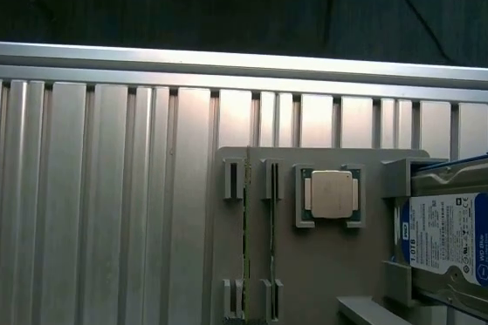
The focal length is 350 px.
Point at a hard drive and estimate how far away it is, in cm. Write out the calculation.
Location: (453, 220)
Edges: (451, 162), (451, 305)
Size in pixels = 305 - 162 = 143 px
Physical size ≈ 10.2 cm
Depth = focal length · physical size / size in pixels = 350 · 10.2 / 143 = 25.0 cm
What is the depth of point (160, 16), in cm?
119.2
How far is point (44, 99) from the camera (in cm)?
32.8
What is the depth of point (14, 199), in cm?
32.1
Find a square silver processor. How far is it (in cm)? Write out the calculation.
Location: (333, 187)
Edges: (333, 171), (333, 218)
Size in pixels = 218 - 171 = 47 px
Physical size ≈ 4.3 cm
Depth = focal length · physical size / size in pixels = 350 · 4.3 / 47 = 32.0 cm
